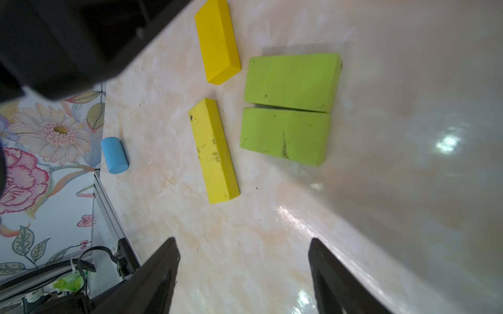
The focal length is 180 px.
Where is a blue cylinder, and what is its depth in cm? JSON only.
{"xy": [114, 155], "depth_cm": 30.2}
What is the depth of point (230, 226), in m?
0.170
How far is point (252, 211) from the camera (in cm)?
15.3
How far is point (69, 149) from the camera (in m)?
0.410
